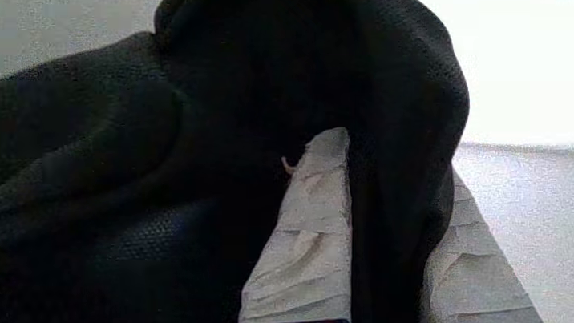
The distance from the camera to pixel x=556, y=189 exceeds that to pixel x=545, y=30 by 132 mm.
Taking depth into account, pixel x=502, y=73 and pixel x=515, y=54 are 34 mm apart.
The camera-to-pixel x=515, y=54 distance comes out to 576 mm.
